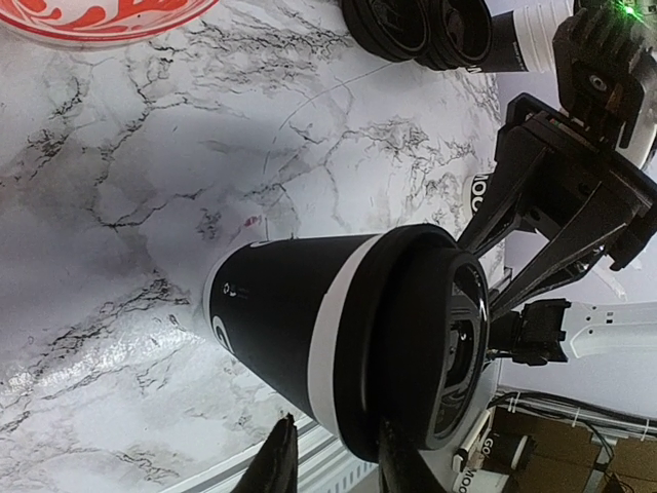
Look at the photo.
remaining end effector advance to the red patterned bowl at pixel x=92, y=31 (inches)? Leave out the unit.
2.4
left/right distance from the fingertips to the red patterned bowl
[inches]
left: 3.9
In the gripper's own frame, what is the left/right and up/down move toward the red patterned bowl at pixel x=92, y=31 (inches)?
left: 3.9, then up: 5.0
